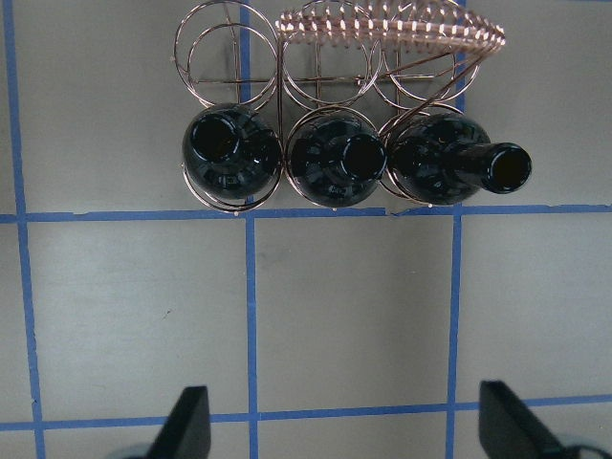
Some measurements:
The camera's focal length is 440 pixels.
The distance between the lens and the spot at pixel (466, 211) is 50.7 cm.
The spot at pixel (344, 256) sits 50.3 cm from the camera.
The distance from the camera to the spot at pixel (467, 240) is 51.1 cm.
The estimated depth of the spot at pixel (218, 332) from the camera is 50.3 cm.
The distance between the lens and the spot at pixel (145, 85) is 46.7 cm.
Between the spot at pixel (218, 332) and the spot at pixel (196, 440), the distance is 38.6 cm.
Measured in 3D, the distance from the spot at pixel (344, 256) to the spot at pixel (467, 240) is 14.4 cm.
